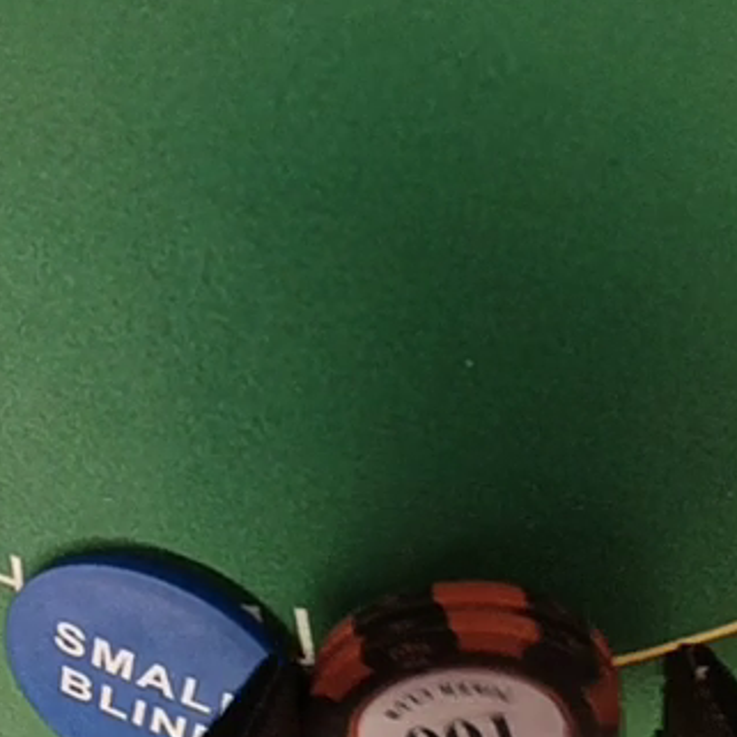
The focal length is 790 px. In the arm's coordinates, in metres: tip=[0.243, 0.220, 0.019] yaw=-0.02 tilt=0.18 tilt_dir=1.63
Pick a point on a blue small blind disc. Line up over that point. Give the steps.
Blue small blind disc: pixel (132, 660)
Where the gripper would land: (488, 694)
Gap right in the picture ≈ -0.051 m
Gap up in the picture ≈ 0.000 m
Picture right, in the arm's axes = (cos(yaw), sin(yaw)) = (cos(-0.02), sin(-0.02)) = (1.000, -0.020)
Picture up, in the arm's axes = (-sin(yaw), cos(yaw)) = (0.020, 1.000)
Move = gap right × picture right + gap up × picture up = -0.051 × (1.000, -0.020) + 0.000 × (0.020, 1.000) = (-0.051, 0.001) m
Target = tip + move = (0.243, 0.220) + (-0.051, 0.001) = (0.192, 0.221) m
Distance to move = √((-0.051)² + 0.001²) = 0.051 m
Lined up before moving (within 0.02 m)? 0.051 ≥ 0.02, so no
